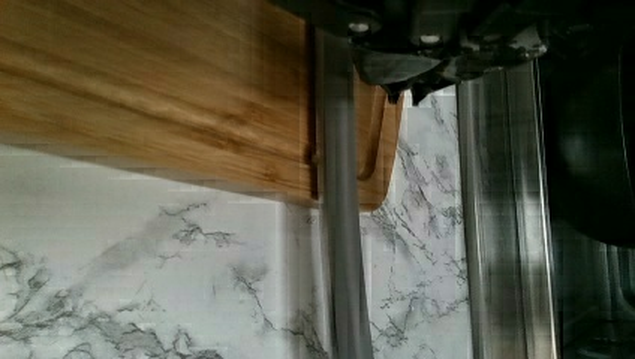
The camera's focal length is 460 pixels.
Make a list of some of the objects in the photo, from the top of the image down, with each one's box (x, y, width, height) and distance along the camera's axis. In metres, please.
1. wooden cutting board: [0, 0, 401, 209], 0.168 m
2. stainless steel sink: [551, 221, 84, 138], 0.440 m

